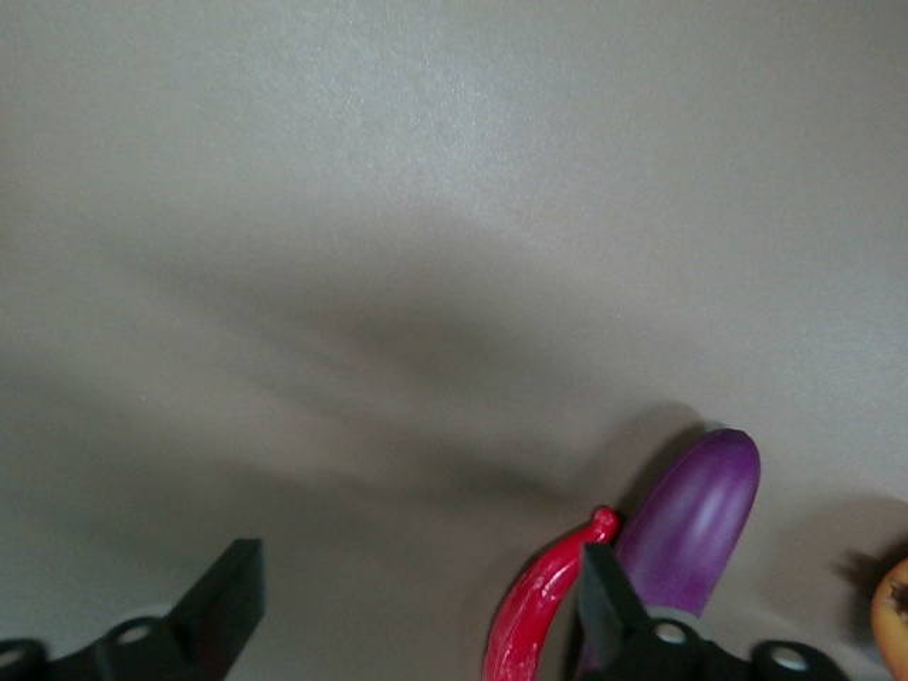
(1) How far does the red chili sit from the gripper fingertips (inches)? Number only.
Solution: 3.6
